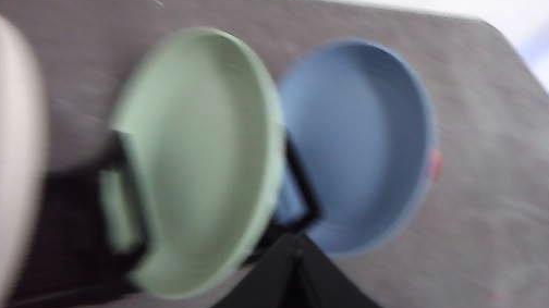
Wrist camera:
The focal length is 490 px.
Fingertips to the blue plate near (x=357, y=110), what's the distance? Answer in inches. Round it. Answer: 15
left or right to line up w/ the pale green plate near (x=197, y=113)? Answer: left
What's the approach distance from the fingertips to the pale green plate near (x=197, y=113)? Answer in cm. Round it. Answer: 29
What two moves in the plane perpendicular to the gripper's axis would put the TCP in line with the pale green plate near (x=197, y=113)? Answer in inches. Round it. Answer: 3 to the left, 2 down
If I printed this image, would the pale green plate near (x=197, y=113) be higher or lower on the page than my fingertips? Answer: higher
